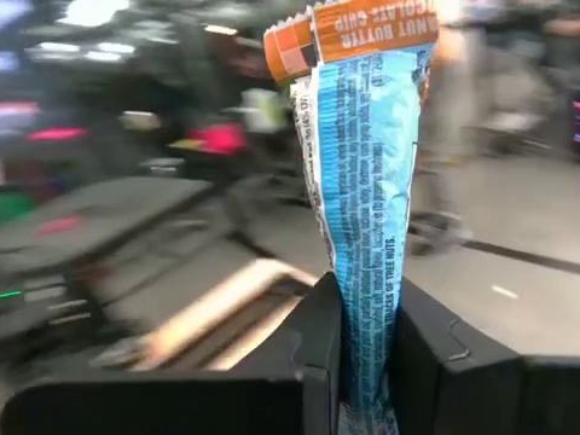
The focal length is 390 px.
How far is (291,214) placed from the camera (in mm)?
3107

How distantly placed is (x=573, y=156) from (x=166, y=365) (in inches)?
118.04

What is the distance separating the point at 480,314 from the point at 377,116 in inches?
71.06

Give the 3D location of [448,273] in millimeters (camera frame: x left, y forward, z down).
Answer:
(-803, 1920, 283)

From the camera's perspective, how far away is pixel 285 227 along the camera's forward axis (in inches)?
114.87

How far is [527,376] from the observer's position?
0.118 ft

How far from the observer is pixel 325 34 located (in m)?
0.08

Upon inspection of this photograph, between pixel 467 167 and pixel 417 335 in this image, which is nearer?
pixel 417 335

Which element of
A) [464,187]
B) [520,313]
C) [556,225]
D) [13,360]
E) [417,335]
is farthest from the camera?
[464,187]

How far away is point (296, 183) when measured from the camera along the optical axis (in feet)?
10.94

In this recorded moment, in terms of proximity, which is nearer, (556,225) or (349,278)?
(349,278)

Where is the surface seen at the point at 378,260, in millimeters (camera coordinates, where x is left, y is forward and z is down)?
(-18, 80, 9)

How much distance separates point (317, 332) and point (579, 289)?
6.421 feet

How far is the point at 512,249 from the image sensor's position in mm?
1931

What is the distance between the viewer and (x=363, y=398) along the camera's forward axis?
0.08m

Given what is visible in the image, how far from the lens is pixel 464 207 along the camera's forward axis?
2.43 metres

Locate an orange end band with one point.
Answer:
[375, 27]

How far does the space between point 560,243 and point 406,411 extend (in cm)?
222.0
